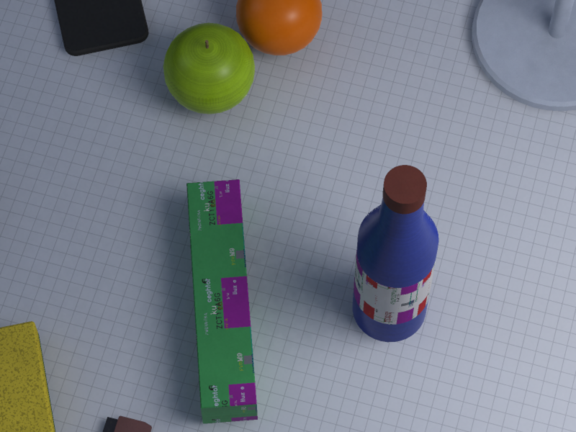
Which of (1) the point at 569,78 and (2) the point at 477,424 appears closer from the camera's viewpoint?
(2) the point at 477,424

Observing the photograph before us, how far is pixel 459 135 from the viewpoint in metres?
1.509

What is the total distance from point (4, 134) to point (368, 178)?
310 millimetres

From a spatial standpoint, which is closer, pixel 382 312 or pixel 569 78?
pixel 382 312

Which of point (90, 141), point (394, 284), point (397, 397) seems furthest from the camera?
point (90, 141)

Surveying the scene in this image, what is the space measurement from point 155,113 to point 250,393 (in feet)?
0.920

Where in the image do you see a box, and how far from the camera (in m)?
[221, 302], 1.403 m

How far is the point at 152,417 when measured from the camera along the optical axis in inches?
55.35

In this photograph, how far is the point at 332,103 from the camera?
1522 mm

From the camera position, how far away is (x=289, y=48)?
59.27 inches

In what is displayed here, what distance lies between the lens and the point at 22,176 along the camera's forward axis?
149.4 cm

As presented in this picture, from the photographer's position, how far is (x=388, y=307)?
136.3 cm

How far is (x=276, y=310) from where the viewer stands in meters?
1.443

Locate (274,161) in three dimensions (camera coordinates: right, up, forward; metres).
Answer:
(-0.011, 0.046, 1.499)

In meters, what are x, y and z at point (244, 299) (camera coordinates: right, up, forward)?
(-0.034, -0.066, 1.404)

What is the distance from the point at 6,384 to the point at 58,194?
0.594 ft

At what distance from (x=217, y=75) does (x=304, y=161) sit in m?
0.108

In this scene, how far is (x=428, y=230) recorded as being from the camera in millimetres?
1293
